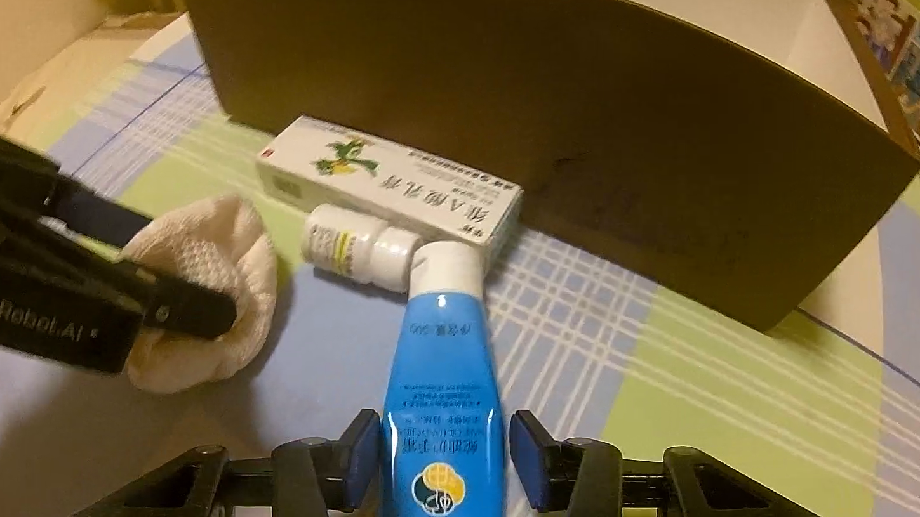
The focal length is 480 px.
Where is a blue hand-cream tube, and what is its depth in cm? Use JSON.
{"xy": [442, 468], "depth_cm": 12.9}
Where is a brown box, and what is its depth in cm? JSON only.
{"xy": [693, 116], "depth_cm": 13.1}
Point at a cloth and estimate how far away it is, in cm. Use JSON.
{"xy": [213, 242], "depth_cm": 16.2}
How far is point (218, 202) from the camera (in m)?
0.168
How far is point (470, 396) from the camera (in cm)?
13.9
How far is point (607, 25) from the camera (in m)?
0.122
